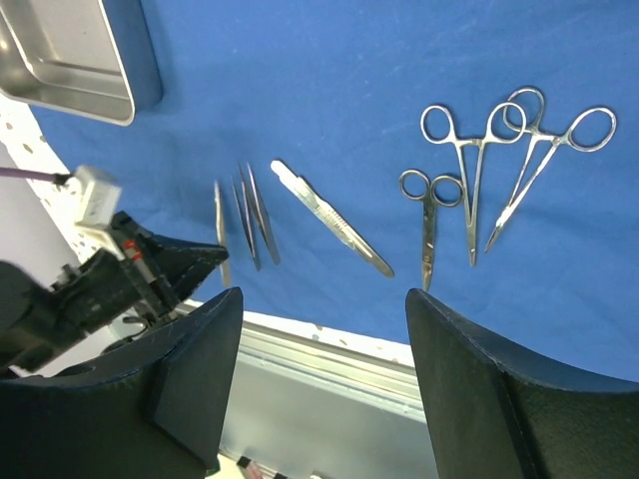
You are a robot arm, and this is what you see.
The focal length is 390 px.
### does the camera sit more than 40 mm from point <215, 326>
Yep

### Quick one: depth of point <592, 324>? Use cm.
31.7 cm

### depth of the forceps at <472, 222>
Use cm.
31.2 cm

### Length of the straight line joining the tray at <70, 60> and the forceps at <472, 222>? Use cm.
45.9 cm

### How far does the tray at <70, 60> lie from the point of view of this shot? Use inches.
17.0 in

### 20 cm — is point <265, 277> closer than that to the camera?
Nope

